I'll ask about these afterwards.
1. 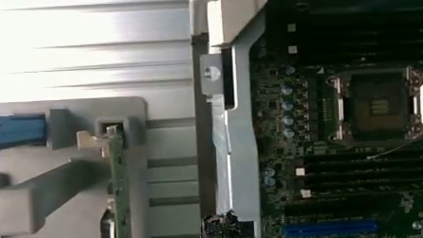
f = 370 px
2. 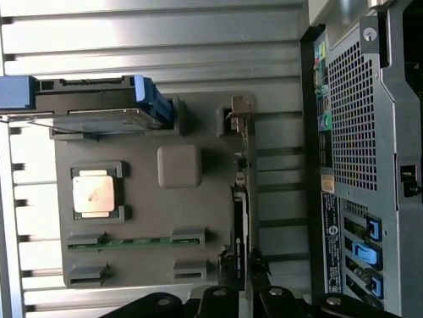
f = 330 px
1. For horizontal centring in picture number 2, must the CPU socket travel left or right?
right
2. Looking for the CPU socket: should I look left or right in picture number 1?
right
